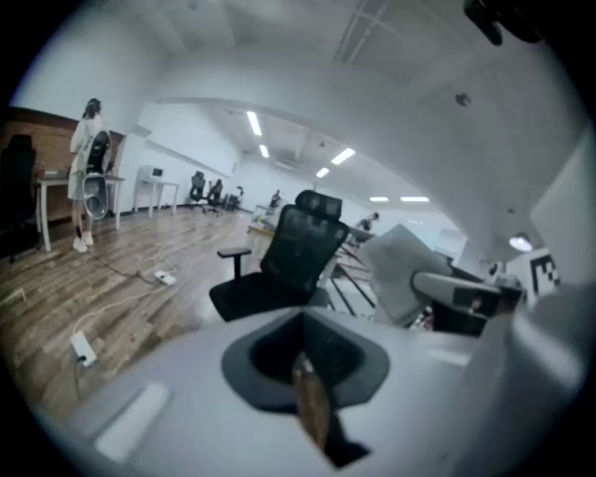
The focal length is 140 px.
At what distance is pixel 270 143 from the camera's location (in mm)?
4709

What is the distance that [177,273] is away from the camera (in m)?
1.162

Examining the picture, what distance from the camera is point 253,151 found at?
18.114 feet

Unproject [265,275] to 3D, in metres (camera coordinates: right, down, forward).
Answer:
(-0.240, 0.264, 1.003)

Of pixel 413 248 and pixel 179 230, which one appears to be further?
pixel 179 230

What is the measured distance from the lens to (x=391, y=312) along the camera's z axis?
15.7 centimetres

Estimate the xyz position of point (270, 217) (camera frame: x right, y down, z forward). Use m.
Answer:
(-0.263, -0.210, 1.298)

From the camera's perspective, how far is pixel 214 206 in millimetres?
3861

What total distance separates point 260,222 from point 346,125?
1642mm

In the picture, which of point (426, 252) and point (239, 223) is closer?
point (426, 252)

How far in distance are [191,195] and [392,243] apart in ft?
16.059

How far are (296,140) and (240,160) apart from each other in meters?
3.098

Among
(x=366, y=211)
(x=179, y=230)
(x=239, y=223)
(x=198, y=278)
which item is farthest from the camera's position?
(x=366, y=211)

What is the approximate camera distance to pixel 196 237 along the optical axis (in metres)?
2.122

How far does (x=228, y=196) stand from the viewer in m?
5.293

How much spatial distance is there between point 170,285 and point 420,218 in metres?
6.466

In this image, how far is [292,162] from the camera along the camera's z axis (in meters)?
5.690

